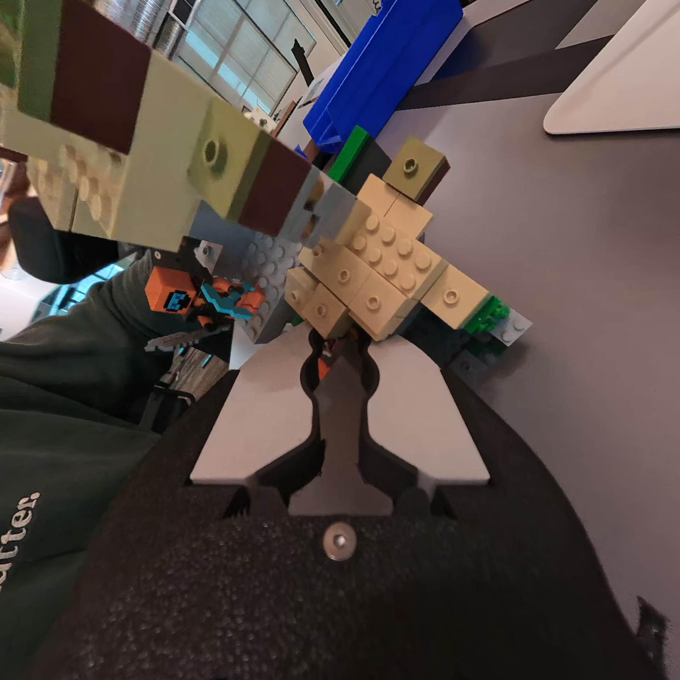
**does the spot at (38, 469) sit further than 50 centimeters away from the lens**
No

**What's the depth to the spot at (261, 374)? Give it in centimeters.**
The camera is 9.2 centimeters from the spot at (261, 374).

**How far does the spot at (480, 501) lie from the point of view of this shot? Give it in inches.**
Depth: 2.3 inches.

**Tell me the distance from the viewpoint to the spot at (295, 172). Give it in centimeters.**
6.7 centimeters or so.

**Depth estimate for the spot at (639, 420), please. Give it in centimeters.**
Somewhere near 12.2 centimeters.

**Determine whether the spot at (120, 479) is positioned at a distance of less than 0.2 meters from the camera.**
No

